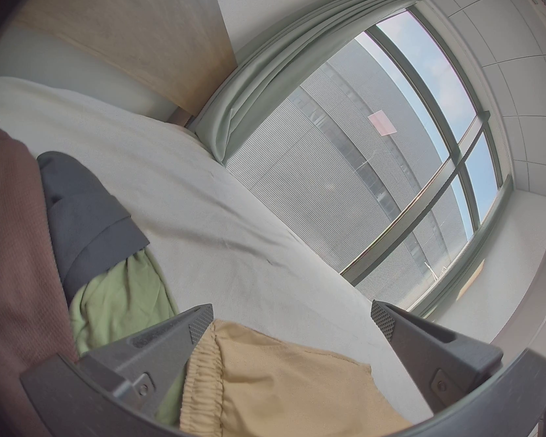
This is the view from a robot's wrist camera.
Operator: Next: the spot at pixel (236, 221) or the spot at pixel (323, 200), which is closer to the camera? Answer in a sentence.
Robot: Of the spot at pixel (236, 221) and the spot at pixel (323, 200), the lower depth value goes to the spot at pixel (236, 221).
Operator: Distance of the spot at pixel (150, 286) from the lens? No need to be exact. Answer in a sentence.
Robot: The distance from the camera to the spot at pixel (150, 286) is 126 millimetres.
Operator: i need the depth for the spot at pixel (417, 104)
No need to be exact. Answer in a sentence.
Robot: In this image, the depth of the spot at pixel (417, 104) is roughly 979 millimetres.
